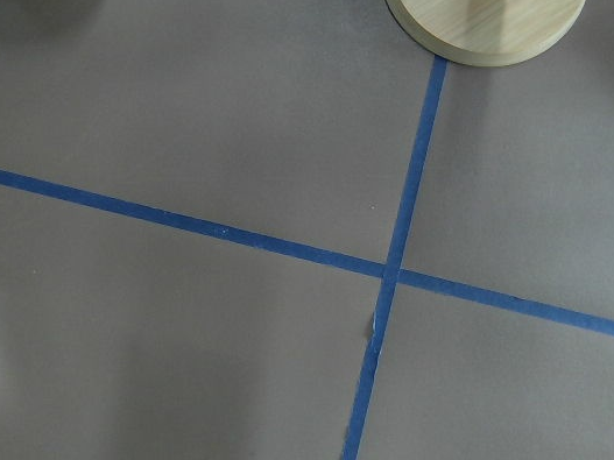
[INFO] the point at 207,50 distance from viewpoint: 38.1 centimetres
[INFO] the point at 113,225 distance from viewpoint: 36.9 centimetres
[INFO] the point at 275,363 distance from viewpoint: 36.6 centimetres
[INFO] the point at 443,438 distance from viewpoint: 36.7 centimetres
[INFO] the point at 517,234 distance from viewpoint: 37.9 centimetres
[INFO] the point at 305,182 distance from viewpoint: 37.6 centimetres
